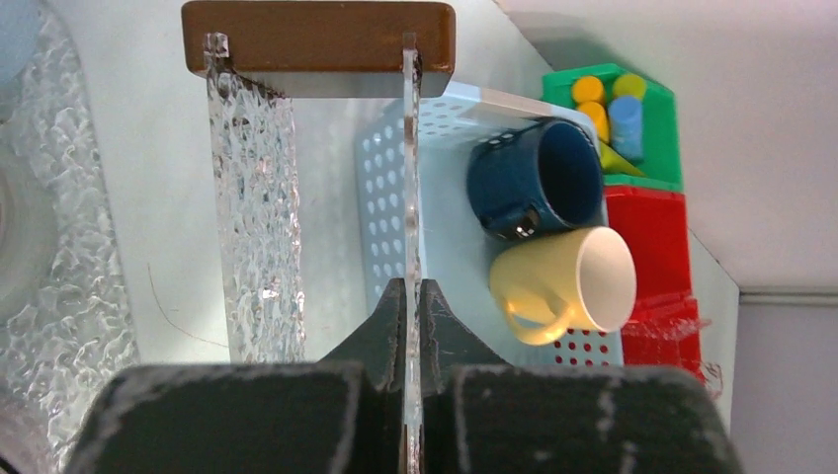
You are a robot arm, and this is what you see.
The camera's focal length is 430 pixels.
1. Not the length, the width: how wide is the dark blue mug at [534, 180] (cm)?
~11.6 cm.
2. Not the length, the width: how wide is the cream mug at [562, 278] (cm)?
~7.2 cm.
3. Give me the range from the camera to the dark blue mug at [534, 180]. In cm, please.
~31.7 cm.
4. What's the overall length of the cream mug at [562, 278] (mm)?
~117 mm.
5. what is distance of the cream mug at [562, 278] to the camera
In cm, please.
~31.3 cm.
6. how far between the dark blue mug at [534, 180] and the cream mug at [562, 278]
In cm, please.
~7.6 cm.
